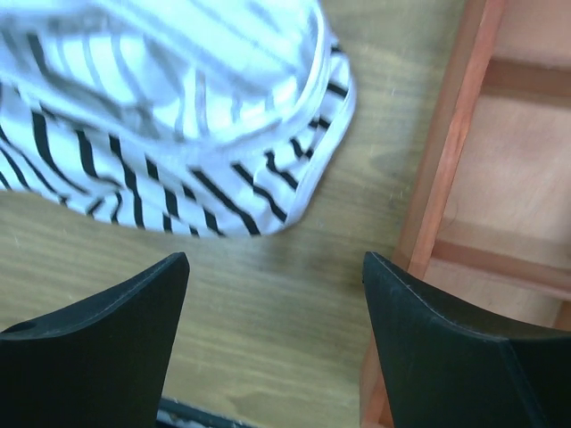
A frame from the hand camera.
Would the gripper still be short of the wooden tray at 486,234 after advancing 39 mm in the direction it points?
nope

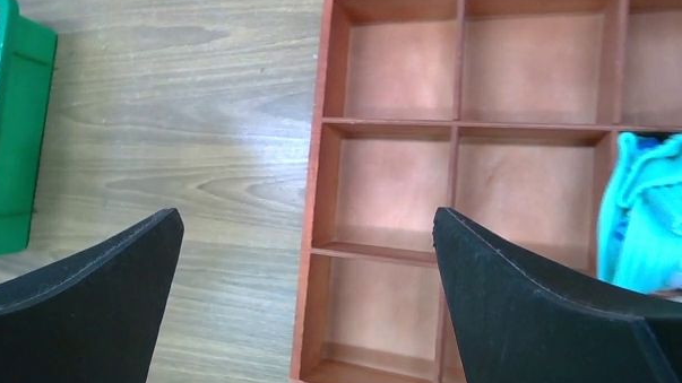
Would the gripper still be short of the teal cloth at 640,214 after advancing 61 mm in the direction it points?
nope

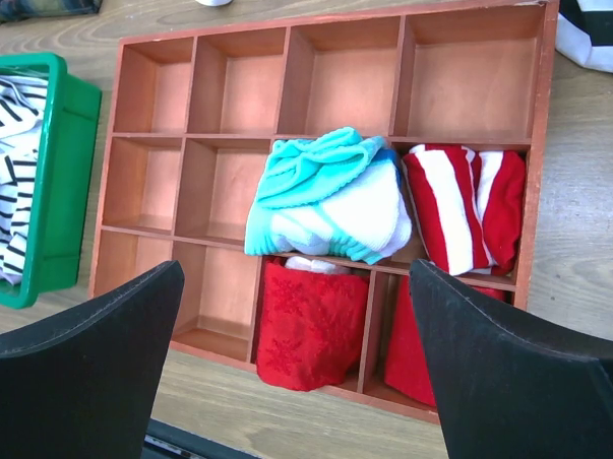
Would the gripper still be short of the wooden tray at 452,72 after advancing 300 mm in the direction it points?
nope

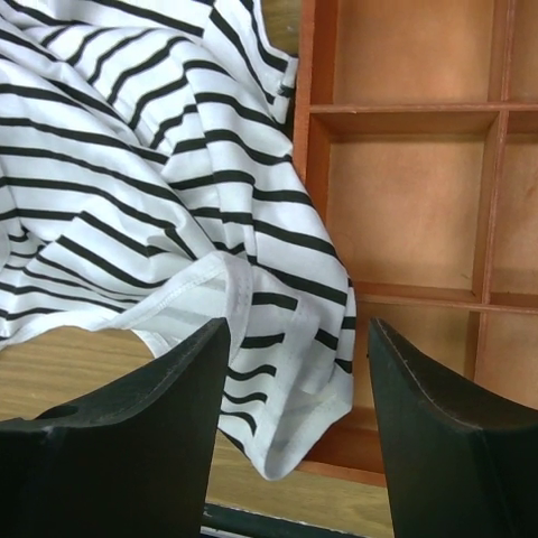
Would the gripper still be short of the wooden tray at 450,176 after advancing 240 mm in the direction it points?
nope

